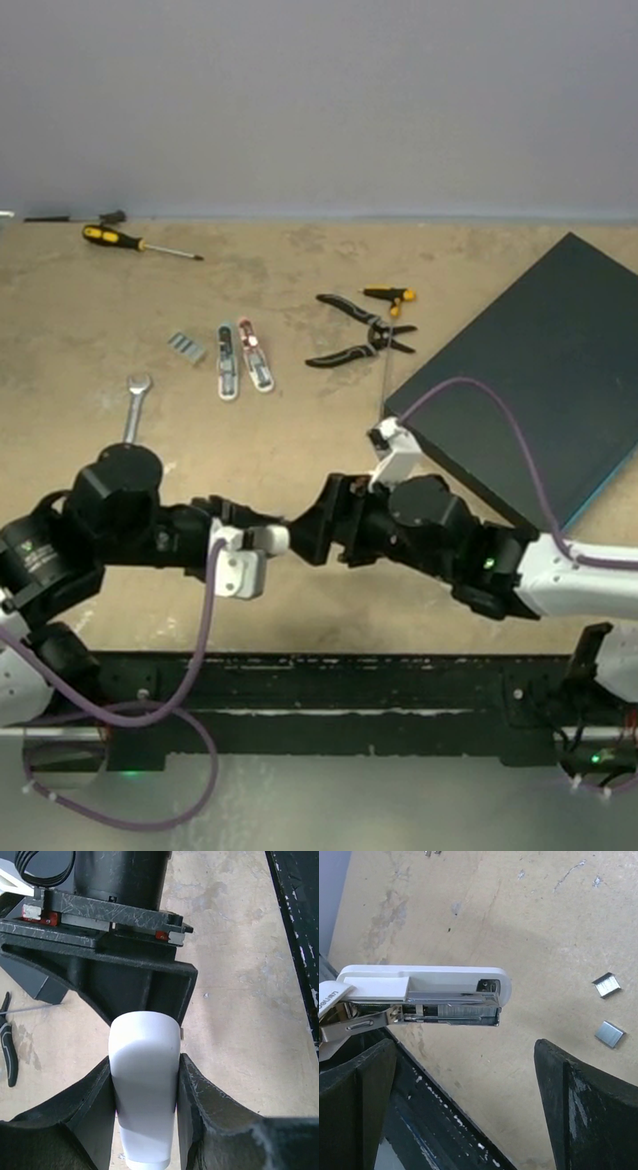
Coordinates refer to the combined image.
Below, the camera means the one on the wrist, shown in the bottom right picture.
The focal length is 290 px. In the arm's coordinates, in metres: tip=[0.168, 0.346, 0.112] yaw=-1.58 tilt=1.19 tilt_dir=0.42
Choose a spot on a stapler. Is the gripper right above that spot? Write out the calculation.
Stapler: pixel (423, 992)
Going straight down, the gripper lands at: (562, 1045)
Gap right in the picture ≈ -0.026 m
Gap up in the picture ≈ 0.030 m
Picture right, in the arm's axes = (cos(yaw), sin(yaw)) = (cos(-1.58), sin(-1.58)) = (-0.009, -1.000)
Picture up, in the arm's axes = (-sin(yaw), cos(yaw)) = (1.000, -0.009)
Move = gap right · picture right + gap up · picture up = -0.026 · (-0.009, -1.000) + 0.030 · (1.000, -0.009) = (0.030, 0.026) m
New position = tip + move = (0.168, 0.346) + (0.030, 0.026) = (0.198, 0.372) m
Distance to move = √(0.030² + 0.026²) = 0.040 m
Lined up (within 0.02 m)? 0.040 ≥ 0.02, so no
